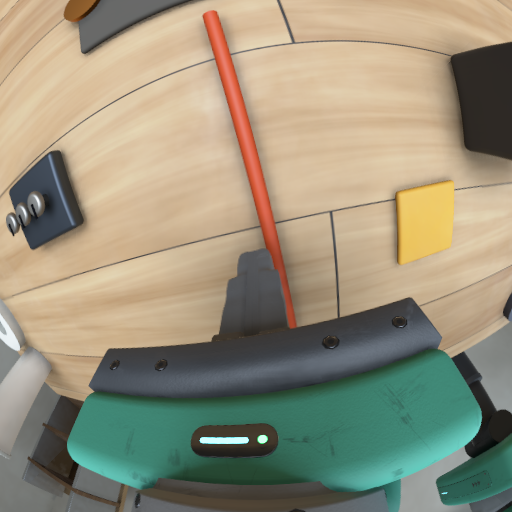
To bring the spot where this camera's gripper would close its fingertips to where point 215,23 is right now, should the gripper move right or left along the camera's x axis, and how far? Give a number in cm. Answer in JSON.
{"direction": "left", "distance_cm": 2.9}

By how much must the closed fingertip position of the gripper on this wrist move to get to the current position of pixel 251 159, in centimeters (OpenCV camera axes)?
(-0.4, -7.2, -0.3)

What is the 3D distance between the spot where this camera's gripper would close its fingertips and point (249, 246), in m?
0.043

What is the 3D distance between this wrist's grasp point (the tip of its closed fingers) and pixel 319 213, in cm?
7.0

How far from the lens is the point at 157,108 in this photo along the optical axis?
0.139 m

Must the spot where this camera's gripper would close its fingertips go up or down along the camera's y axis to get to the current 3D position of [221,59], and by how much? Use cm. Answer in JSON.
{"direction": "up", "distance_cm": 13.9}

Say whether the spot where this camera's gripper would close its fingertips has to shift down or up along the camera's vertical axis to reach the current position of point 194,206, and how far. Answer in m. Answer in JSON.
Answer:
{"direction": "up", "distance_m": 0.045}

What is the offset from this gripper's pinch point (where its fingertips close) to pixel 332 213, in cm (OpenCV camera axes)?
(6.2, -4.0, 2.7)

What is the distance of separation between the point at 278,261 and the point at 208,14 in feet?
0.675

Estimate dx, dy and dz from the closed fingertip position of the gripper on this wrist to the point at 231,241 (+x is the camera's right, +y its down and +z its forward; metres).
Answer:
(-0.021, -0.017, 0.038)

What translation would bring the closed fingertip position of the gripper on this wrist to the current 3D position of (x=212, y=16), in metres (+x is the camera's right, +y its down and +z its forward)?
(-0.032, -0.175, -0.056)

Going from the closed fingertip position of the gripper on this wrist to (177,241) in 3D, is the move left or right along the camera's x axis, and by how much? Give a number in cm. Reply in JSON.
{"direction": "left", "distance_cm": 6.9}

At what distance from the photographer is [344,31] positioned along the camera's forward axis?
10.8 centimetres

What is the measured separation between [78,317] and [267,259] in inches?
11.15

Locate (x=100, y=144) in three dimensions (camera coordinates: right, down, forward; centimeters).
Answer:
(-13.3, -9.5, 14.8)

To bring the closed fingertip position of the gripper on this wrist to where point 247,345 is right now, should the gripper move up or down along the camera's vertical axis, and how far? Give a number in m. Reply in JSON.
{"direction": "down", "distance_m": 0.021}

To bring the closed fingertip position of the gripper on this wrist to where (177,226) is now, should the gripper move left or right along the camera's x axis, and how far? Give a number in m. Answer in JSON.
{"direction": "left", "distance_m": 0.067}

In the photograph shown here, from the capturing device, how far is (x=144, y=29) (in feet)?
0.340

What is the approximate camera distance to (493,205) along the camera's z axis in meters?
0.166
